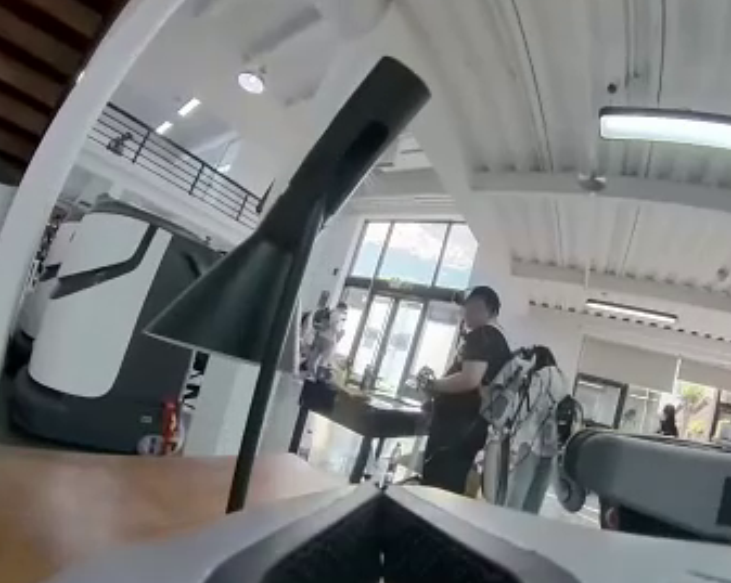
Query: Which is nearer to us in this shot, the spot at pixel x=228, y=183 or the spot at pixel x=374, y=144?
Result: spot at pixel x=374, y=144
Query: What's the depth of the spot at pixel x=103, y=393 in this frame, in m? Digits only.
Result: 1.12
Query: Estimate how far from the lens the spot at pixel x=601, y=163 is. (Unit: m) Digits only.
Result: 2.06
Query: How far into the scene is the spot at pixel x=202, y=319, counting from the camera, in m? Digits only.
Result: 0.23
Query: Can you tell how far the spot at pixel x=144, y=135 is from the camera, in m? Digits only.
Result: 5.19
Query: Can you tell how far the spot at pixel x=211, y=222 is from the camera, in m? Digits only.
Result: 5.86
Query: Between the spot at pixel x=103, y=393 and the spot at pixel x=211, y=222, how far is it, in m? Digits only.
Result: 5.35
